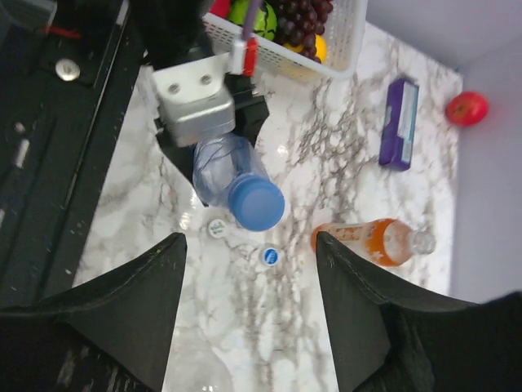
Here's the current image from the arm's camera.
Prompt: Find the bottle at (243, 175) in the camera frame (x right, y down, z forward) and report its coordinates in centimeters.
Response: (-1.3, -1.4, 20.5)

